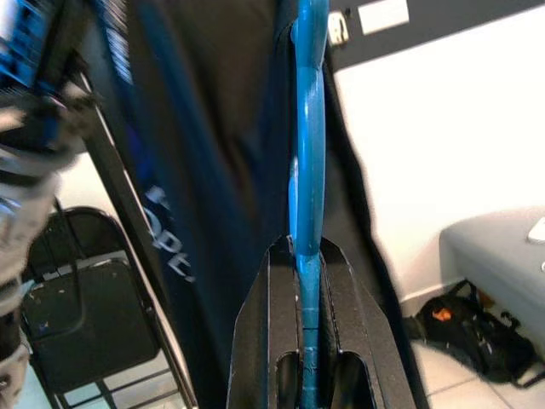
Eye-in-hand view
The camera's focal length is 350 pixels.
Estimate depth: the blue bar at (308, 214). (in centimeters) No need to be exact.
About 8 centimeters

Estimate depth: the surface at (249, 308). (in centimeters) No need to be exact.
About 7 centimeters

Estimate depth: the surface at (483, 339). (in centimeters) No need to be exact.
About 100 centimeters

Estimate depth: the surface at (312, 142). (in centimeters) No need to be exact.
About 8 centimeters

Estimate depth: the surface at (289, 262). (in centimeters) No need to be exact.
About 8 centimeters

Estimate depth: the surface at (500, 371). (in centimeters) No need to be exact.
About 95 centimeters

